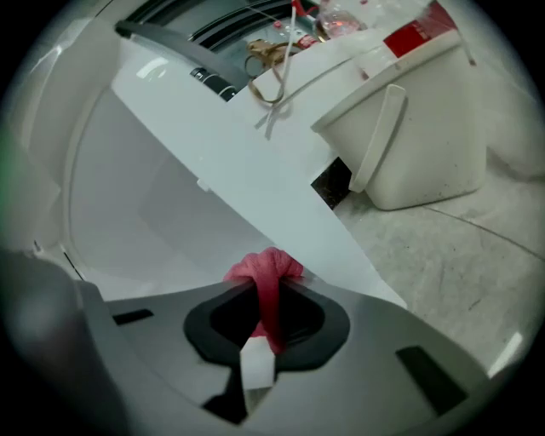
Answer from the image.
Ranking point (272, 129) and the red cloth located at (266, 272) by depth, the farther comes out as point (272, 129).
